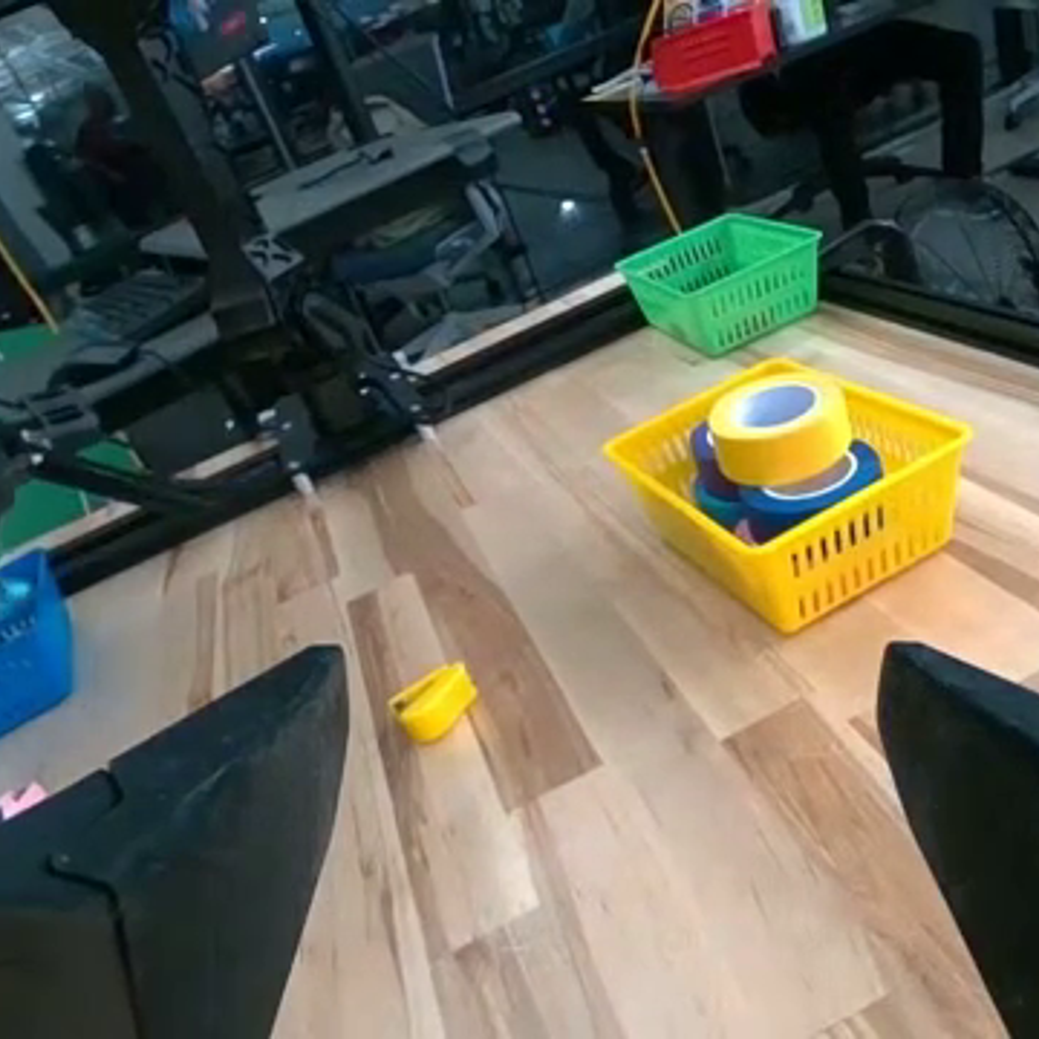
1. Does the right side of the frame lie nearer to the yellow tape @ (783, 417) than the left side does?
yes
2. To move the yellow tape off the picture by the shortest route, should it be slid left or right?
right
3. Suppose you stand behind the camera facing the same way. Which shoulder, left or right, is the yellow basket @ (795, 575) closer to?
right
